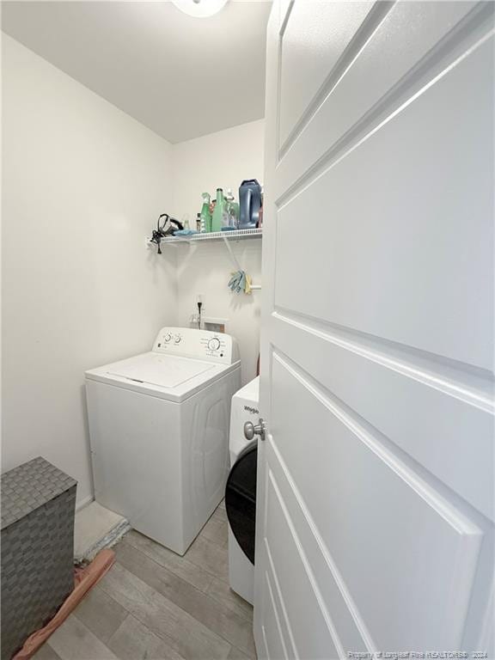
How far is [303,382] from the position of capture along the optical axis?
65 centimetres

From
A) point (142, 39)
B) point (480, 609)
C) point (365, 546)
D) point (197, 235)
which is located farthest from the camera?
point (197, 235)

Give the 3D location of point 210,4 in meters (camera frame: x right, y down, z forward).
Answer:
(-0.16, -1.42, 1.10)

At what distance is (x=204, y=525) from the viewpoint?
1728 millimetres

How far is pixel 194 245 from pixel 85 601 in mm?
2393

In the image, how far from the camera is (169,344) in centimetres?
213

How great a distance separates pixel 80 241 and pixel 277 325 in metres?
1.55

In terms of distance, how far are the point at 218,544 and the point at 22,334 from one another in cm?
174

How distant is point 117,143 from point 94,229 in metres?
0.67

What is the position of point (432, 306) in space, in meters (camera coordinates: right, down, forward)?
(0.22, -0.03, 0.30)

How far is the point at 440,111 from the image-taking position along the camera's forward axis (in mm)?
284

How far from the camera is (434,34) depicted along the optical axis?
0.28m

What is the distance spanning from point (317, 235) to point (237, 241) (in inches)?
62.1

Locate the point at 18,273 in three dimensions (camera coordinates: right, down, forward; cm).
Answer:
(-125, -31, 138)

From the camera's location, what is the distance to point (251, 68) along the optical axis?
4.79 feet

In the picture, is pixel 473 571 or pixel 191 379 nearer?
pixel 473 571

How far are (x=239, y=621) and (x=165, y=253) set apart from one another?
2.46 meters

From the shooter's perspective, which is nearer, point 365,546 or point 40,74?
point 365,546

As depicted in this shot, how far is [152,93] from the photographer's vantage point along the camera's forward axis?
5.43ft

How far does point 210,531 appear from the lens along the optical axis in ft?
5.58

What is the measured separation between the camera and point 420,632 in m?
0.32

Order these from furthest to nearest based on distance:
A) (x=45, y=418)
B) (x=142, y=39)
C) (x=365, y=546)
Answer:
(x=45, y=418)
(x=142, y=39)
(x=365, y=546)
